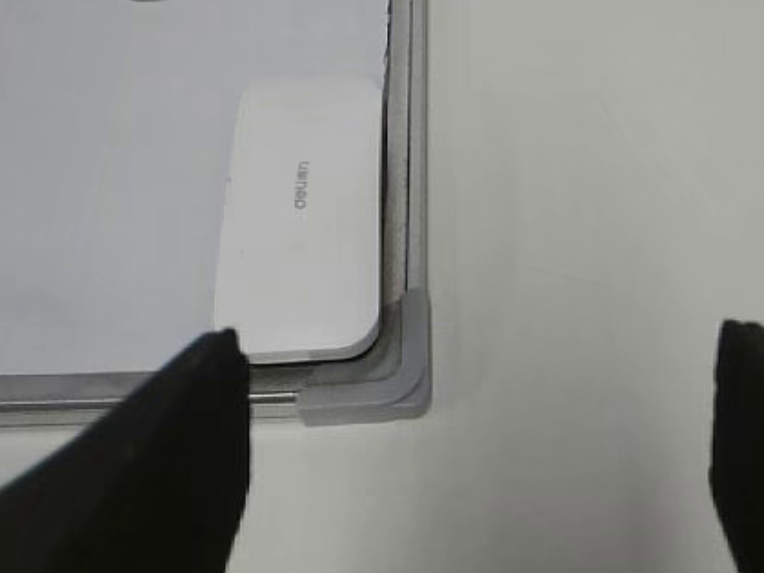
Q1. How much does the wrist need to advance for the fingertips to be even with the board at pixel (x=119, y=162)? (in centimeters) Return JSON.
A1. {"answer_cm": 27.3}

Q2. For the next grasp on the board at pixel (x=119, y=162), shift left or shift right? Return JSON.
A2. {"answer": "left"}

